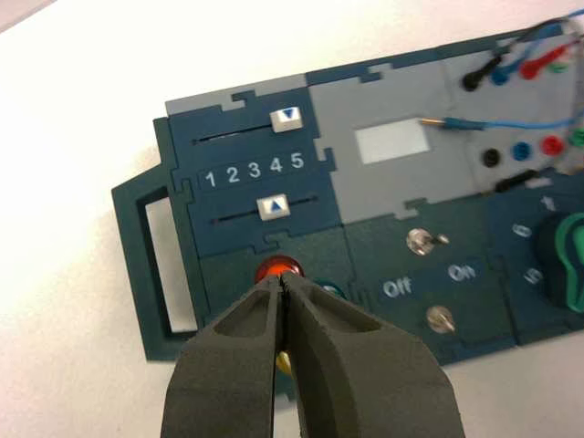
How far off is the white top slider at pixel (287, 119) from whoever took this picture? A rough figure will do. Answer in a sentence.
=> Along the camera's viewing axis, the white top slider at pixel (287, 119) is 258mm out.
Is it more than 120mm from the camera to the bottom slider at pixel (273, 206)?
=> Yep.
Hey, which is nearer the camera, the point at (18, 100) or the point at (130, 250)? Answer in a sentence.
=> In this photo, of the point at (18, 100) and the point at (130, 250), the one closer to the camera is the point at (130, 250).
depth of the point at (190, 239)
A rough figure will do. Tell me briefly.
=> Measured from the camera, the point at (190, 239) is 256mm away.
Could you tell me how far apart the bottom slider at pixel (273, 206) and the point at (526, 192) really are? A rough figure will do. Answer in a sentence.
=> The bottom slider at pixel (273, 206) and the point at (526, 192) are 179mm apart.
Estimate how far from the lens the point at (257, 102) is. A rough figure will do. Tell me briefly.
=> From the lens, the point at (257, 102) is about 271mm away.
